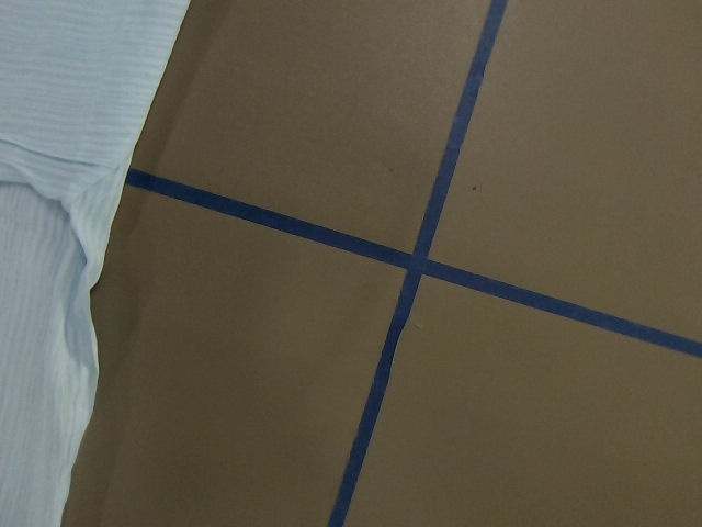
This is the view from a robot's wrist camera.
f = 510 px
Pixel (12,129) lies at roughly 290 mm from the camera.
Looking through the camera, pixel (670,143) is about 335 mm away.
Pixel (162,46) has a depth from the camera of 294 mm.
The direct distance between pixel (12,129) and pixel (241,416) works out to 215 mm.
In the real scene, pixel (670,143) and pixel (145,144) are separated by 336 mm, point to point.
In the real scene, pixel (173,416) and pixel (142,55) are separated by 214 mm, point to point.
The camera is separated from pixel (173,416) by 308 mm.
